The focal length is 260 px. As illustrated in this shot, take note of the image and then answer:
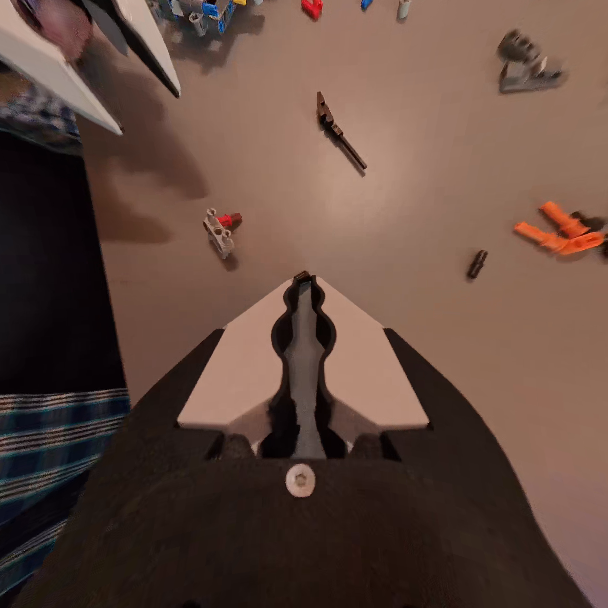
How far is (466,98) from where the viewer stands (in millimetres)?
159

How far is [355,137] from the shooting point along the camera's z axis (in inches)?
6.47

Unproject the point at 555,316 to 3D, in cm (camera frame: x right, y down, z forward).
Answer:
(13.7, 0.7, 13.9)

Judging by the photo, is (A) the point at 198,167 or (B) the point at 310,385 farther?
(A) the point at 198,167

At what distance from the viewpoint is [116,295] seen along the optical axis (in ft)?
0.559

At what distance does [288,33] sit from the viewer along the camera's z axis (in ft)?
0.583

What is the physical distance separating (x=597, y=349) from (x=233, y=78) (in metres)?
0.278

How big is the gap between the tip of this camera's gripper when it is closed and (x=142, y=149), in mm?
151

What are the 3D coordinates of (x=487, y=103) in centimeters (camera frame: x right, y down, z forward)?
(11.3, -12.3, 15.7)

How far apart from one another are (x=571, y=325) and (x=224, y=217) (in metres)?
0.205

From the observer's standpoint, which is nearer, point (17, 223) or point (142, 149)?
point (17, 223)

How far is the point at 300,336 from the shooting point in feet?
0.506

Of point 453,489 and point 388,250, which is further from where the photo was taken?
point 388,250

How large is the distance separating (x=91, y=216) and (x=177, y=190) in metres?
0.068

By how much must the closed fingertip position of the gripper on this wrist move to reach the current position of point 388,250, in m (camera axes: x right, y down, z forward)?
(0.051, -0.018, 0.002)

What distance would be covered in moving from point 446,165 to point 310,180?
84 millimetres

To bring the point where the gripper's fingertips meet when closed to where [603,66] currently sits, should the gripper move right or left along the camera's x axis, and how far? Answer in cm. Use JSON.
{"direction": "right", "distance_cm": 17.7}

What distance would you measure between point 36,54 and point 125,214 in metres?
0.086

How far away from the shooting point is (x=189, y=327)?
6.41 inches

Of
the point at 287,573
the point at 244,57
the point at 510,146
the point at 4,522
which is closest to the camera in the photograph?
the point at 287,573

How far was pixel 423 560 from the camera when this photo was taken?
0.040 m

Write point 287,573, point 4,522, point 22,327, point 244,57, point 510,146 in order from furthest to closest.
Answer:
point 244,57 → point 510,146 → point 22,327 → point 4,522 → point 287,573

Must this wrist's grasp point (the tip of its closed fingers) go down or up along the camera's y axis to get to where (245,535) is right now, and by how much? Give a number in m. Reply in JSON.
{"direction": "down", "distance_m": 0.053}

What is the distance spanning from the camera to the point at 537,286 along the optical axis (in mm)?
142

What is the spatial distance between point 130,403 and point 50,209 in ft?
0.434

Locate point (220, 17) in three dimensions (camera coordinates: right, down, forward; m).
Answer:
(-0.053, -0.182, 0.162)

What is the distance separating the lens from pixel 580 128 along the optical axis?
14.9cm
